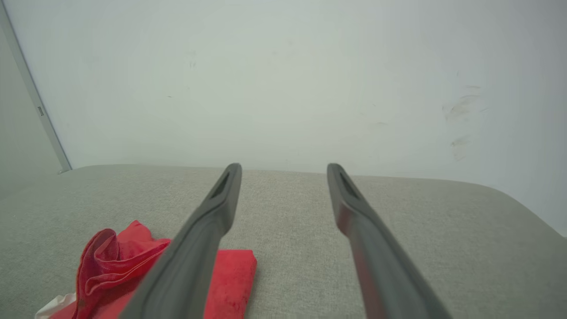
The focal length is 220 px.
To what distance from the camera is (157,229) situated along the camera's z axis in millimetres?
325

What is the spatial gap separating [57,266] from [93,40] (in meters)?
0.748

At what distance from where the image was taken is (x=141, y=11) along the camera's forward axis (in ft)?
2.046

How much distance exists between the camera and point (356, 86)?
0.576 meters

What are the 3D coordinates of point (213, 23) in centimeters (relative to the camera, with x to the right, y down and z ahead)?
(-18.8, -36.8, 59.5)

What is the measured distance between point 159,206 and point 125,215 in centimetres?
5.3

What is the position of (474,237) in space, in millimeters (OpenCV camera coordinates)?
(261, 111, 281)

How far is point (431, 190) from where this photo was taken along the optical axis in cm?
39.6

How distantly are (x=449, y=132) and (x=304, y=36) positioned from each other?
45.9 centimetres

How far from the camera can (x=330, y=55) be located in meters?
0.562

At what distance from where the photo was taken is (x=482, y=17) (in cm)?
46.2

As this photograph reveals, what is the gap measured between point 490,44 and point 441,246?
0.511 meters

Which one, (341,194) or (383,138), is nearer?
(341,194)

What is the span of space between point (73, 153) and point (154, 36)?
68.0 centimetres

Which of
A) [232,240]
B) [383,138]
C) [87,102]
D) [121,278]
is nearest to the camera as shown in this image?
[121,278]

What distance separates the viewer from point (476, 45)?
484mm

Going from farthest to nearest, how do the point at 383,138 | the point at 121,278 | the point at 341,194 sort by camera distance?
the point at 383,138
the point at 121,278
the point at 341,194

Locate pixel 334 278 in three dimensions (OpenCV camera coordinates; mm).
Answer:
(59, 135, 236)

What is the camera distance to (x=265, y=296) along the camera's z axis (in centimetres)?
22.1

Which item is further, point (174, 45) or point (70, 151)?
point (70, 151)

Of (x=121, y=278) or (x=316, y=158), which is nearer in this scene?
(x=121, y=278)

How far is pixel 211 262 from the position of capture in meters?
0.069

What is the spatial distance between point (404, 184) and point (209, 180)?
401 mm
